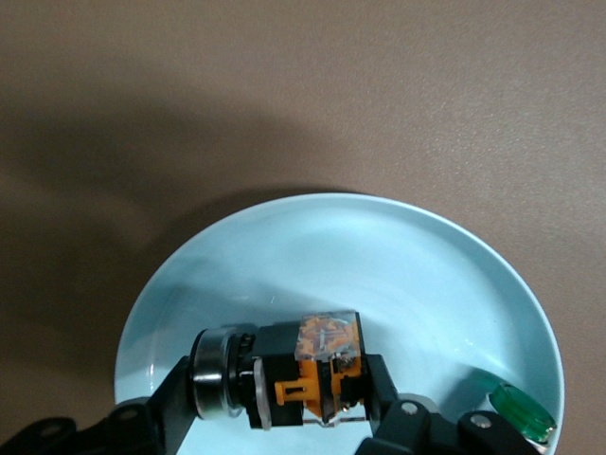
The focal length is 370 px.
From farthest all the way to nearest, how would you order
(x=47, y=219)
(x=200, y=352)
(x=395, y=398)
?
(x=47, y=219), (x=200, y=352), (x=395, y=398)

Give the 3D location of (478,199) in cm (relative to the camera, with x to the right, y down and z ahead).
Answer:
(7.0, -1.3, 14.8)

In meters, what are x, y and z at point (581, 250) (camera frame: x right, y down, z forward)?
(0.114, 0.008, 0.151)

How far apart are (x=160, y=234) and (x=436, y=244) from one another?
4.56 inches

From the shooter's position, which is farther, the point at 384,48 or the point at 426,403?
the point at 426,403

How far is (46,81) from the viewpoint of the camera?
0.15 metres

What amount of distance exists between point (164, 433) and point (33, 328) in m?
0.10

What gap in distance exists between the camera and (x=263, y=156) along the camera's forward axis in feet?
0.49

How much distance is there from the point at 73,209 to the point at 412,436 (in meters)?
0.16

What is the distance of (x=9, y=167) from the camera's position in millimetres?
156

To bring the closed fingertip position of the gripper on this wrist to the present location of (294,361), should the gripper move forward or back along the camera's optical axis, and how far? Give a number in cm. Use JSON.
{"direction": "back", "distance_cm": 3.3}

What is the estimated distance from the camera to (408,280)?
153mm

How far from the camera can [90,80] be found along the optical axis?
0.15 m

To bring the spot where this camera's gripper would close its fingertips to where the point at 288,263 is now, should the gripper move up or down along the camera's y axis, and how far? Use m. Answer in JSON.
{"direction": "up", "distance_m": 0.049}

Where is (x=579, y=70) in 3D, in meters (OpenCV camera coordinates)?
(0.102, -0.060, 0.136)

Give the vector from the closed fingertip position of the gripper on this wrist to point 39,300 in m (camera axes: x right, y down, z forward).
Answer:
(-0.114, -0.030, 0.005)

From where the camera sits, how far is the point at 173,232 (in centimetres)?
15.9

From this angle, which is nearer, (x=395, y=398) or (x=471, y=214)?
(x=395, y=398)

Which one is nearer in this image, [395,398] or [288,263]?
[395,398]

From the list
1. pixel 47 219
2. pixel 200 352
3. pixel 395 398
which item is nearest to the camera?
pixel 395 398

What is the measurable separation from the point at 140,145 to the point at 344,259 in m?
0.10

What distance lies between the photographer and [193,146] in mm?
150

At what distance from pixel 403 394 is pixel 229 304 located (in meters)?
0.09

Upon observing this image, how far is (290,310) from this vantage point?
0.16m

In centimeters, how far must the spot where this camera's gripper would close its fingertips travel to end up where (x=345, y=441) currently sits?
4.8

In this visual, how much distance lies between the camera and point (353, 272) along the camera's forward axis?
154 mm

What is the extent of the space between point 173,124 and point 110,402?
5.44 inches
